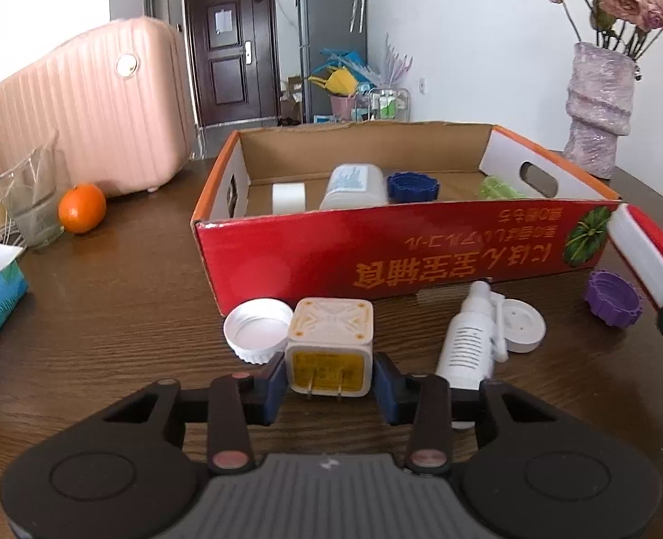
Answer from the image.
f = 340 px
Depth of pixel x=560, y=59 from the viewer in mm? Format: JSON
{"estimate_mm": 665}
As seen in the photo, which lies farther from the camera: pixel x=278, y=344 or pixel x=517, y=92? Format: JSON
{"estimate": "pixel x=517, y=92"}
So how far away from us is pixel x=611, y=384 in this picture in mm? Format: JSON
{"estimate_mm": 150}
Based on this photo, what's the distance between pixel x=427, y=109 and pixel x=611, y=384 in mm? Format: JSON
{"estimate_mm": 1762}
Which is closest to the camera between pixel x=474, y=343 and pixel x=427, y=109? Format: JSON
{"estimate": "pixel x=474, y=343"}
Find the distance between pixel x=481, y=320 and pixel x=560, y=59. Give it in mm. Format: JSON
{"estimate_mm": 988}
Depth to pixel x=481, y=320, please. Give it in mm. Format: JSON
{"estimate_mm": 169}
